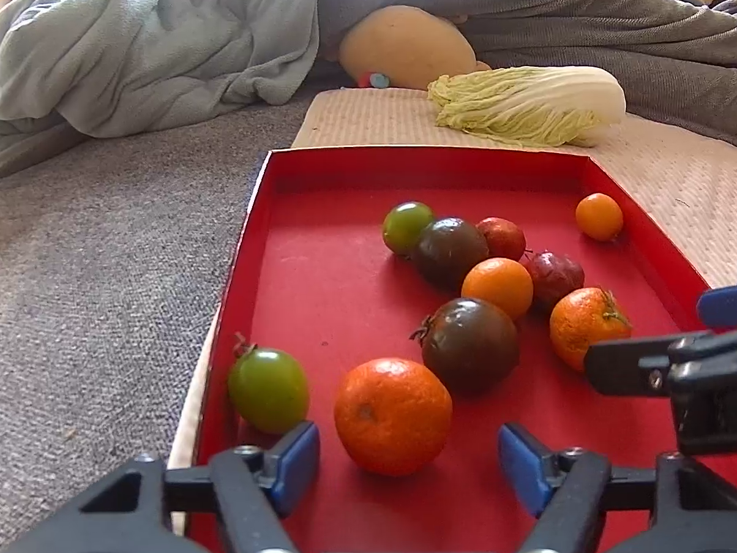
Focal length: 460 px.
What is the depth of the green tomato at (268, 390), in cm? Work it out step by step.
Real size ≈ 3.1 cm
Endpoints: (268, 348), (268, 433)
Apparent size = 433 - 348 = 85 px
Depth = focal length × real size / apparent size = 460 × 3.1 / 85 = 16.8 cm
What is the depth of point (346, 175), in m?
0.303
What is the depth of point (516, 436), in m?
0.130
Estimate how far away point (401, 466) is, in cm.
14.7
